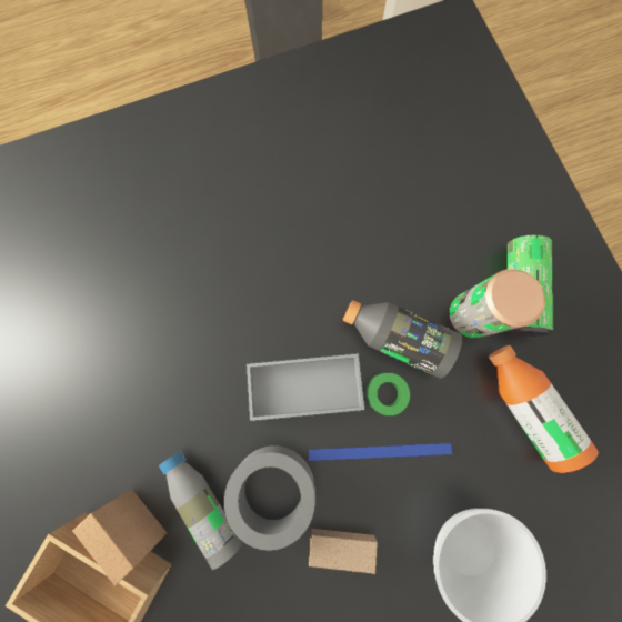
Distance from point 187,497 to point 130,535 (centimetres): 6.9
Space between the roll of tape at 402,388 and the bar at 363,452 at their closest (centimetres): 4.1
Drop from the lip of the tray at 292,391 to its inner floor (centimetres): 1.8
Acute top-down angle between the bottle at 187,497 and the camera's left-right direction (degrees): 55
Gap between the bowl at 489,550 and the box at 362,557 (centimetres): 6.7
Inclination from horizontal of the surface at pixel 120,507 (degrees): 90
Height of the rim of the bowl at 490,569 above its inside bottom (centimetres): 5.8
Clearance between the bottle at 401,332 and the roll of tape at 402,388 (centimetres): 2.0
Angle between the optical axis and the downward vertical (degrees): 10
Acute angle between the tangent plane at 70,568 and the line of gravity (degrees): 90
